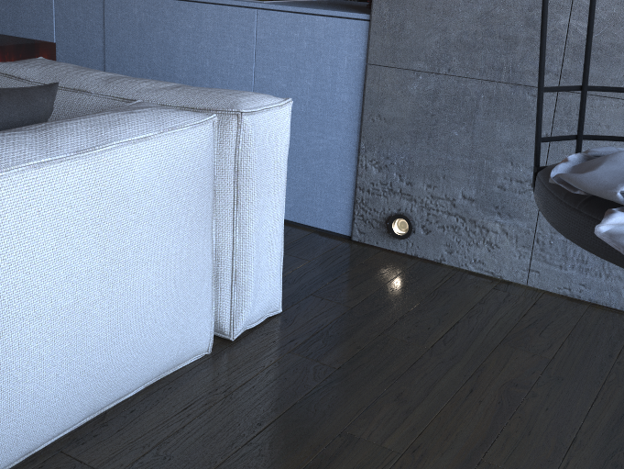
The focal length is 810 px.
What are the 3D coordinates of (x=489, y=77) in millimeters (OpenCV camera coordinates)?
(581, -513, 2662)

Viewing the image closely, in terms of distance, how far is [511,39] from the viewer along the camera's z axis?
8.51 ft

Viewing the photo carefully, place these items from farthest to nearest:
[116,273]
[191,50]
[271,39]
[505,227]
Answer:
1. [191,50]
2. [271,39]
3. [505,227]
4. [116,273]

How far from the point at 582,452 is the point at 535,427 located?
0.41ft

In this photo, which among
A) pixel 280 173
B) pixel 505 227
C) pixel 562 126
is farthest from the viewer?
pixel 505 227

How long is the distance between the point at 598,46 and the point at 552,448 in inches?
49.0

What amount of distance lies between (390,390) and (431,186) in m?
1.00

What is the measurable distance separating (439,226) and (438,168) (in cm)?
21

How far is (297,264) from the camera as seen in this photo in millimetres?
2840

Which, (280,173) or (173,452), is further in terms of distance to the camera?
(280,173)

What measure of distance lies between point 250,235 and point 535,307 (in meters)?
1.01

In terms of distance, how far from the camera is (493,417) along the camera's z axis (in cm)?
200

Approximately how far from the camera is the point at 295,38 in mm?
3008

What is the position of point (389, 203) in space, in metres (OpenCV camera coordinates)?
(0.28, -0.11, 2.97)

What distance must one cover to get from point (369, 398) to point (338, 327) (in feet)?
1.29

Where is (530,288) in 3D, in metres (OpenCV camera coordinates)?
(0.74, 0.18, 2.78)

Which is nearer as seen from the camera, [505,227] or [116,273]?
[116,273]

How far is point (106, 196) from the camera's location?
1687 millimetres

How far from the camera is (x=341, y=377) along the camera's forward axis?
6.97 ft

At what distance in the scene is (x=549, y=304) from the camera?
2669 millimetres

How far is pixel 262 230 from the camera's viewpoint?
2.25 m

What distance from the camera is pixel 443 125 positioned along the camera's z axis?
279cm

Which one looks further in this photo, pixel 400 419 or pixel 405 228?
pixel 405 228
